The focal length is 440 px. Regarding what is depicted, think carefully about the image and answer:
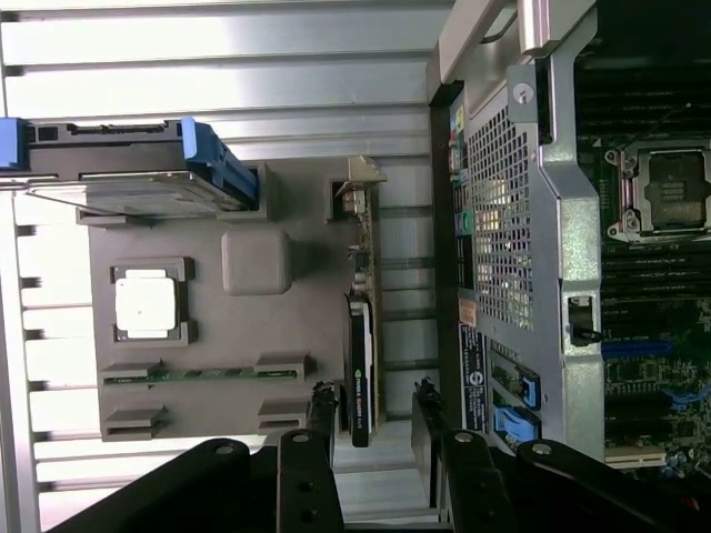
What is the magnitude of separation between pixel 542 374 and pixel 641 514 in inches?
4.73

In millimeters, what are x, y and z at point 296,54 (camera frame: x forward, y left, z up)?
(330, 44, 165)

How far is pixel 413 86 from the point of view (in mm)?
332

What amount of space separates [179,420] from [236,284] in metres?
0.195

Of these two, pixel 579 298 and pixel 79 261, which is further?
pixel 79 261

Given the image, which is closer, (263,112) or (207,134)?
(207,134)

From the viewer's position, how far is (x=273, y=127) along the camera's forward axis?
33.2cm

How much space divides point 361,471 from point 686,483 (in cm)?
24.5

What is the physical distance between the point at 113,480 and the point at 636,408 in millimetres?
407

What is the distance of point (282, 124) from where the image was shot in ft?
1.090

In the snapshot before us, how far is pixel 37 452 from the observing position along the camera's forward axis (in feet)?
1.107

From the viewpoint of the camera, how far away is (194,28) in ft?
1.077

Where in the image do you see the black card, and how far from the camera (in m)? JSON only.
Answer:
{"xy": [361, 368], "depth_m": 0.258}

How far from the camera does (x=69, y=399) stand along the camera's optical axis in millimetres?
335

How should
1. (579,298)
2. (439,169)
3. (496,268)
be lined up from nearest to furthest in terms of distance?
(579,298)
(496,268)
(439,169)

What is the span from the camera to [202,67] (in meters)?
0.329

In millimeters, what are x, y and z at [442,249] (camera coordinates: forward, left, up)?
(321, -65, 16)

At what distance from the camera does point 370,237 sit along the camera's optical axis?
10.10 inches
